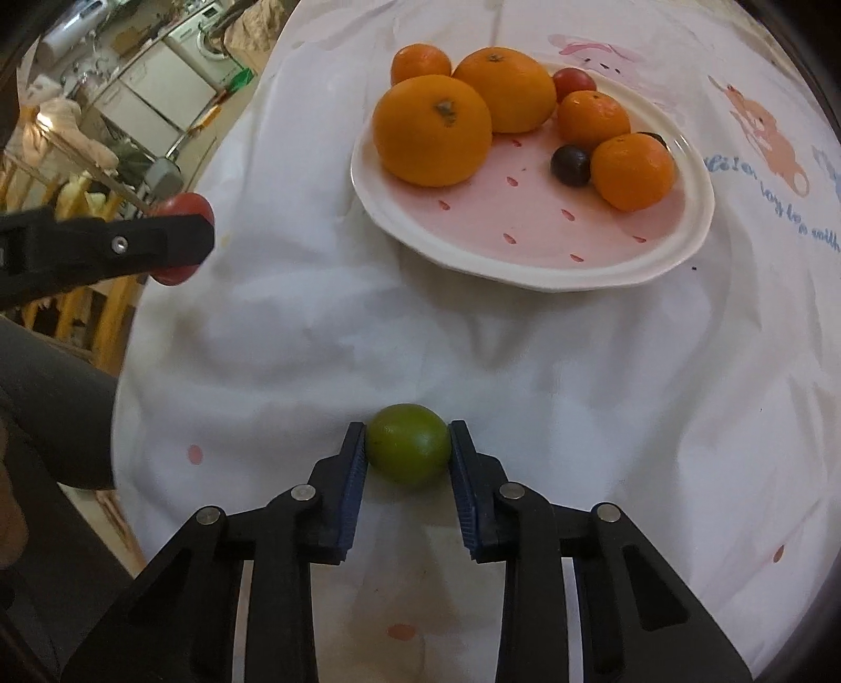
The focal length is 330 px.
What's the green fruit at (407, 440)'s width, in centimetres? 3.0 cm or so.
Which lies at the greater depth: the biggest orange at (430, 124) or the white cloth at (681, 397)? The biggest orange is further.
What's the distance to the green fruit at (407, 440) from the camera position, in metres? The camera is 0.107 m from the green fruit at (407, 440).
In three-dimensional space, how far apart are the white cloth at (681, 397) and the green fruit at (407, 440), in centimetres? Somewhere around 11.1 cm.
